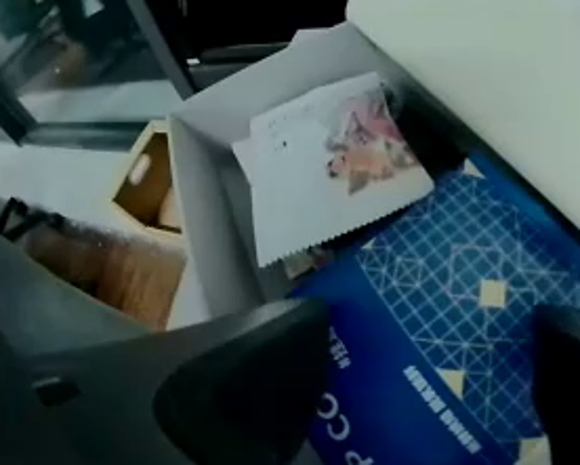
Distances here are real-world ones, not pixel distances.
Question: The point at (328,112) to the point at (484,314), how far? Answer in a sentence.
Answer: My estimate is 5.1 inches.

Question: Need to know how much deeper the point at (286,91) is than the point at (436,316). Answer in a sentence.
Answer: The gap is 3.6 inches.

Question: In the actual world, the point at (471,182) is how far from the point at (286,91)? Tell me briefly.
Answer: About 5.3 inches apart.

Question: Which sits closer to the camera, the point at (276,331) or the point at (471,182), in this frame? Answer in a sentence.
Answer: The point at (276,331) sits closer.

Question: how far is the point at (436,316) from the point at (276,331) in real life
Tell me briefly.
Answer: ~2.3 inches

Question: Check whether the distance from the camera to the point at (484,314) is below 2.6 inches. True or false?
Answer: False

